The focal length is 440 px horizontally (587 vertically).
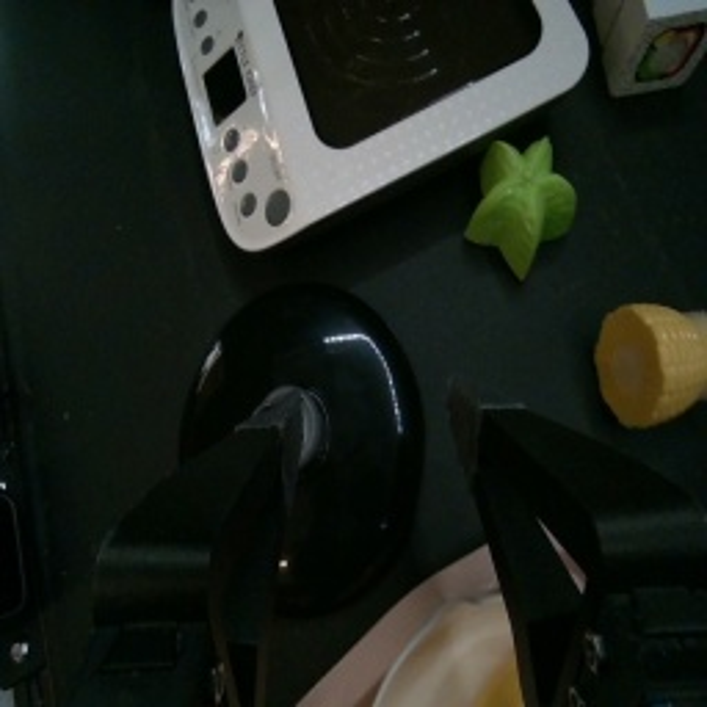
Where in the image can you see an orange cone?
(658, 360)

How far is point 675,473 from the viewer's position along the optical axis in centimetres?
17.5

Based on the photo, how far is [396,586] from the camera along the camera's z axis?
0.178m

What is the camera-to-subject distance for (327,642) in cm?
17.7

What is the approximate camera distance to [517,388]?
0.611ft

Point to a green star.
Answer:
(520, 200)

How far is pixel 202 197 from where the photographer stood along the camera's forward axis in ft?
0.717

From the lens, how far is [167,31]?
0.784ft
